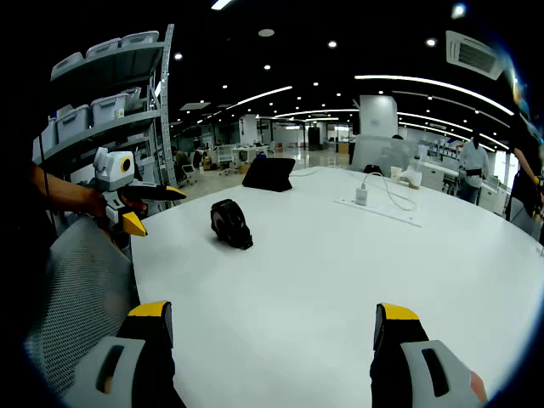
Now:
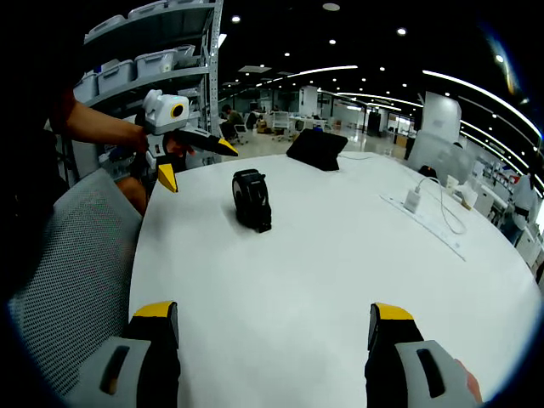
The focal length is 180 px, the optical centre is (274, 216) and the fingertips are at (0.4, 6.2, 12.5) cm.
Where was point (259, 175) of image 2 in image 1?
[234, 203]
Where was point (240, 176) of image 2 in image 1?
[219, 206]
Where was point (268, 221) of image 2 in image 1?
[249, 239]
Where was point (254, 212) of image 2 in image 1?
[236, 234]
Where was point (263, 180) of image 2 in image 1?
[238, 206]
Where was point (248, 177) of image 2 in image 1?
[226, 205]
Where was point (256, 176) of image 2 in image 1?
[232, 204]
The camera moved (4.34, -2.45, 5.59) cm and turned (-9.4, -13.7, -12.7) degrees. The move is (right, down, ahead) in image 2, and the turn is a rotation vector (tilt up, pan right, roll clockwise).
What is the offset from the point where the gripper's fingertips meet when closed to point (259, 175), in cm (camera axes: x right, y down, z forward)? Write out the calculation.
In image 1: (234, 203)
Lens distortion: small
Without the rotation = (234, 203) rotated by (9.4, 13.7, 12.7) degrees = (284, 170)
Disparity in x = 284 − 259 = 25 px
Pixels from centre = 284 − 274 = 10 px
Depth = (focal length × move right − pixels from centre × move ahead) ÷ disparity = (180 × 4.34 − 10 × 5.59) ÷ 25 = (781.2 − 55.9) ÷ 25 = 725.3 ÷ 25 = 29.0 cm
Right of the camera ≈ -2.4 cm
Down from the camera ≈ -6.8 cm
From the fingertips = (right, down, depth) − fingertips = (-2.4, -6.8, 29.0) − (0.4, 6.2, 12.5) = (-2.8, -13.0, 16.5) cm
Between the fingers? no
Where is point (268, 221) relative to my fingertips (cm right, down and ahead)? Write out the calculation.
In image 1: (249, 239)
Lens distortion: small
Without the rotation = (249, 239) rotated by (9.4, 13.7, 12.7) degrees = (291, 208)
Disparity in x = 291 − 268 = 23 px
Pixels from centre = 291 − 274 = 17 px
Depth = (focal length × move right − pixels from centre × move ahead) ÷ disparity = (180 × 4.34 − 17 × 5.59) ÷ 23 = (781.2 − 95.03) ÷ 23 = 686.17 ÷ 23 = 29.8 cm
Right of the camera = (x − centre x) × depth ÷ focal length = (268 − 274) × 29.8 ÷ 180 = -1.0 cm
Down from the camera = (y − centre y) × depth ÷ focal length = (221 − 216) × 29.8 ÷ 180 = 0.8 cm
From the fingertips = (right, down, depth) − fingertips = (-1.0, 0.8, 29.8) − (0.4, 6.2, 12.5) = (-1.4, -5.4, 17.3) cm
Between the fingers? no
